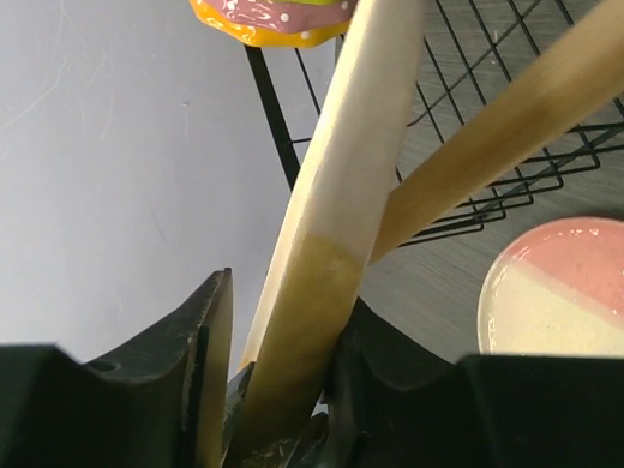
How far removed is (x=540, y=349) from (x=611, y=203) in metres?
0.123

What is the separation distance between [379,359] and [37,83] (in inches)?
21.44

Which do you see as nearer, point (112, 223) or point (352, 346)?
point (352, 346)

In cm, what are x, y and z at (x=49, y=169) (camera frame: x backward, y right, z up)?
(-52.7, -30.5, 7.5)

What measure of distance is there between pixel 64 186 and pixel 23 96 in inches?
4.29

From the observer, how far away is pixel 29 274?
1.835 ft

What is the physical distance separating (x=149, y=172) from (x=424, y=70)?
353 millimetres

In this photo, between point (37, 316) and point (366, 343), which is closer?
point (366, 343)

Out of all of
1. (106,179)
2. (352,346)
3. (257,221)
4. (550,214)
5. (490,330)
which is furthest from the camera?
(257,221)

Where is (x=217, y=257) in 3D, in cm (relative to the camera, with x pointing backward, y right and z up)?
(-67.7, -13.7, -3.4)

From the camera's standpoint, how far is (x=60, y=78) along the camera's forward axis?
49.6 centimetres

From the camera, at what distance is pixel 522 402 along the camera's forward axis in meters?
0.033

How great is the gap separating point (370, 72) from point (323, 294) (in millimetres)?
46

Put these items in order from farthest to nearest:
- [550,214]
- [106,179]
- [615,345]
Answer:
[106,179]
[550,214]
[615,345]

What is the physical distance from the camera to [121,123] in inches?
21.42

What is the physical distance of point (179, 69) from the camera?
55.1 cm

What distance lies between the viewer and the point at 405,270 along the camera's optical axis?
20.19 inches

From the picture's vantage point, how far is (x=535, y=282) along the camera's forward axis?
35.7 cm

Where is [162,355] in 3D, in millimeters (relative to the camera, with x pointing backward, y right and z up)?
(-77, -25, -20)

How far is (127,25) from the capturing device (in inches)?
19.98

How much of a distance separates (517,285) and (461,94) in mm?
160

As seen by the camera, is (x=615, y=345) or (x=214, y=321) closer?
(x=214, y=321)

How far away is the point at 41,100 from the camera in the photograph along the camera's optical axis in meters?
0.495
